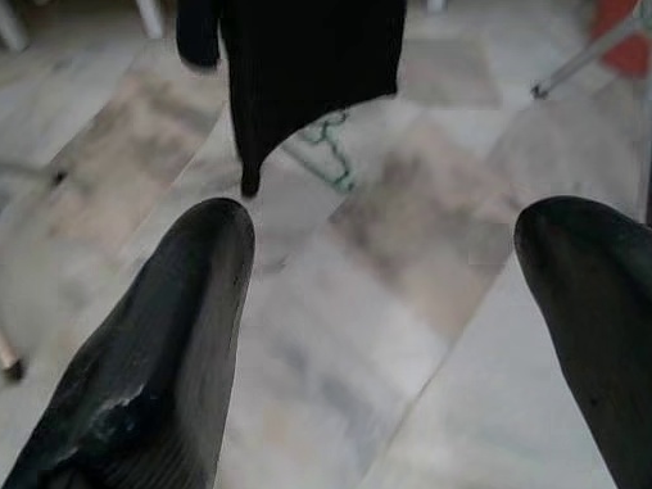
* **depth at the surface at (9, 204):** 37.5 in
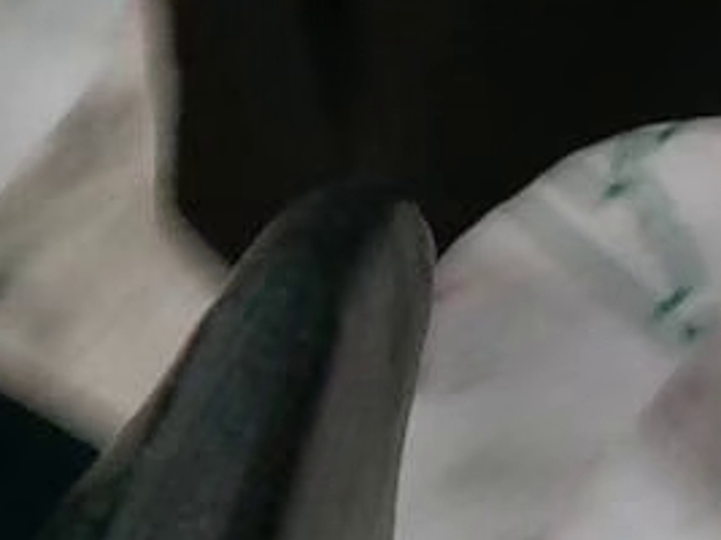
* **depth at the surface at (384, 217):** 3.3 in
